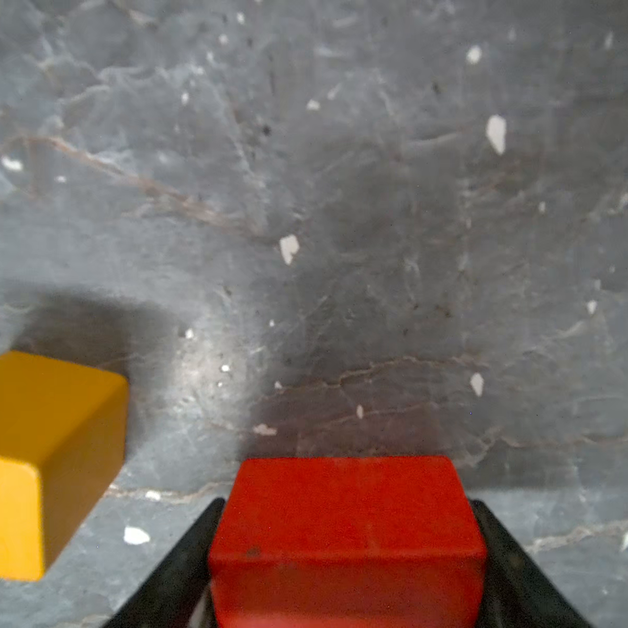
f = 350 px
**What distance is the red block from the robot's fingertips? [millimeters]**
22

